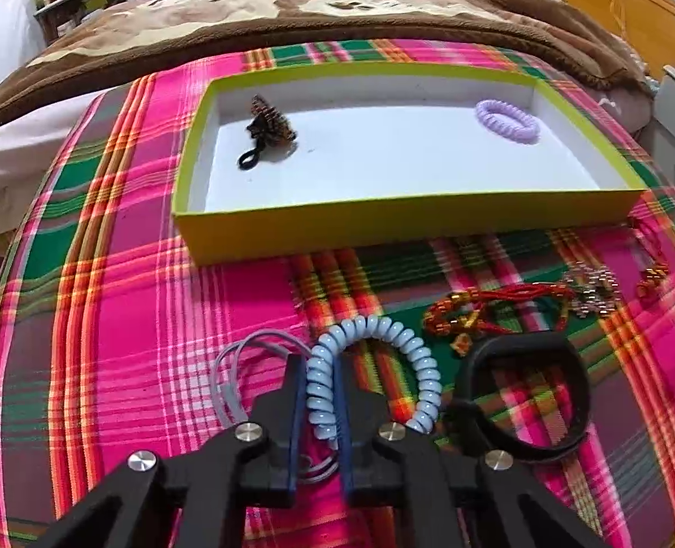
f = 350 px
point x=85, y=390 observed depth	11.6 cm
distance from camera to point x=129, y=192	18.7 cm
sensor-to-point x=349, y=85 distance	23.3 cm
